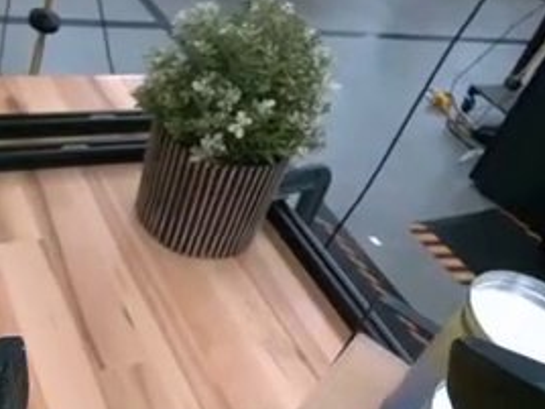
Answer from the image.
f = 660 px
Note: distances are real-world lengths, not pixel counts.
As the crow flies, point (86, 202) to point (493, 7) is 197.5 in.
From where the picture was taken, point (86, 202) is about 25.7 in away.
The picture puts point (131, 381) at a depth of 19.9 in.
Relative to the camera, point (543, 127) sits at a depth of 104.2 in.
